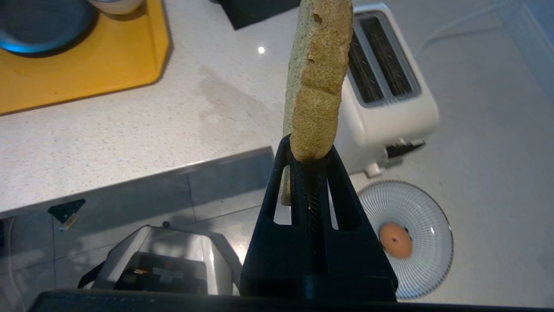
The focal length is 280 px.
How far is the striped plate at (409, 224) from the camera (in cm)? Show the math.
Real span ≈ 18.0 cm
Endpoints: (392, 179), (434, 289)
Span in pixels = sqrt((434 - 392)^2 + (289 - 179)^2) = 118 px
Depth = focal length * real span / span in pixels = 280 * 18.0 / 118 = 42.7 cm
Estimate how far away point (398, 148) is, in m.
0.362
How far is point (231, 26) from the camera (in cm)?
58.0
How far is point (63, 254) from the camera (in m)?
1.198
